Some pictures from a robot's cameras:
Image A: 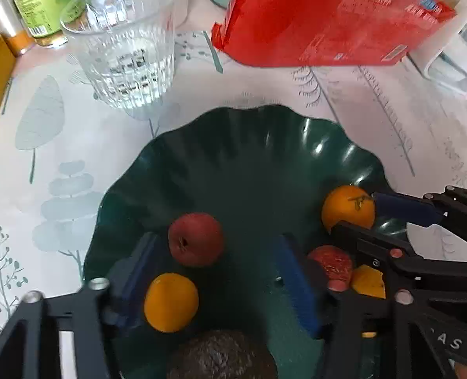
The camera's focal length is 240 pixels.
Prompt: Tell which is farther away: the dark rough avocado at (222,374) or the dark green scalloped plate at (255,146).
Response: the dark green scalloped plate

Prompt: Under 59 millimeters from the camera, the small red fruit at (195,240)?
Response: no

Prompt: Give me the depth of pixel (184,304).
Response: roughly 121 millimeters

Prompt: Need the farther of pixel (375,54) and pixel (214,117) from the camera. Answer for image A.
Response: pixel (375,54)

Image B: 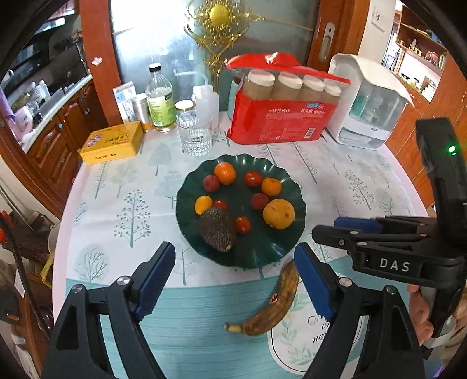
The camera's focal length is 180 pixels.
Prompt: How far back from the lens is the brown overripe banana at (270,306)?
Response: roughly 225 millimeters

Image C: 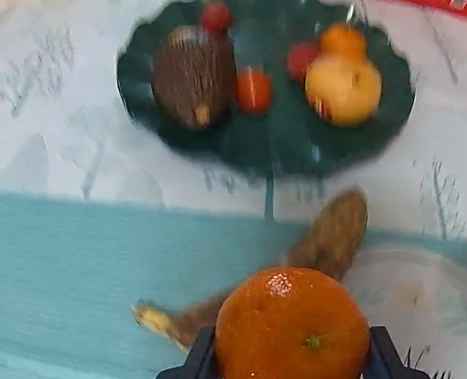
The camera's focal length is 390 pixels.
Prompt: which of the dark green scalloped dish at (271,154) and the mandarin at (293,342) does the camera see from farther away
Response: the dark green scalloped dish

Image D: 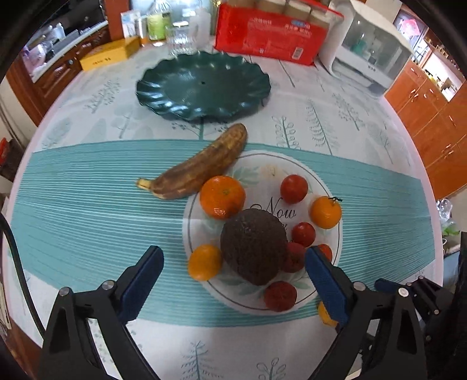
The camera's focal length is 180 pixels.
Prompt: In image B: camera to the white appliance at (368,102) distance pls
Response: roughly 370 millimeters

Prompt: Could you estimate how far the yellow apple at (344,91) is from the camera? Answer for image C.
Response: roughly 253 millimeters

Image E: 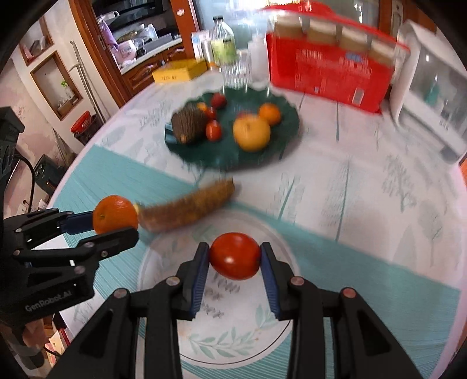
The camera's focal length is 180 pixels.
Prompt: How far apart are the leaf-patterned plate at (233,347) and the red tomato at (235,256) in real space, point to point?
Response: roughly 137 millimeters

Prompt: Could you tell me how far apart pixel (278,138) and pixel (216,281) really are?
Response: roughly 220 millimeters

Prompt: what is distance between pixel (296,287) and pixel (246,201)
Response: roughly 166 millimeters

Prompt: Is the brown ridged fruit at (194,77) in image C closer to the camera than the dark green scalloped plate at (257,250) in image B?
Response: yes

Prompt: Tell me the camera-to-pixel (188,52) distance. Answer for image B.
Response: roughly 385 millimeters

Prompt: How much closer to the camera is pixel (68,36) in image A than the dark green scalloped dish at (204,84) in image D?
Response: 176 millimeters

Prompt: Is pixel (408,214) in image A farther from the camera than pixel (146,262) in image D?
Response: yes

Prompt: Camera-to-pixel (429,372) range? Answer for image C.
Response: roughly 194 millimeters

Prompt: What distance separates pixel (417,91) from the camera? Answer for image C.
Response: roughly 322 millimeters

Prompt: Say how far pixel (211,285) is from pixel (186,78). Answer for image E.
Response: roughly 565 millimeters

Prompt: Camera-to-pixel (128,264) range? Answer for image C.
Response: roughly 231 millimeters

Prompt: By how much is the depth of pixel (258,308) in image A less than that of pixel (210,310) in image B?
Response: 92 millimeters

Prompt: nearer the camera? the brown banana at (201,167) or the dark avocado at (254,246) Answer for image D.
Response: the dark avocado

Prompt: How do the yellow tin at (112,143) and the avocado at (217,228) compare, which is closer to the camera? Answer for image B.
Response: the avocado

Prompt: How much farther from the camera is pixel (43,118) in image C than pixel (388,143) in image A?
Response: 78 millimeters

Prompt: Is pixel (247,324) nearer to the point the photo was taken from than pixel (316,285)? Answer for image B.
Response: no

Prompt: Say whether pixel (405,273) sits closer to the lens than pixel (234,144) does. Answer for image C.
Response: yes

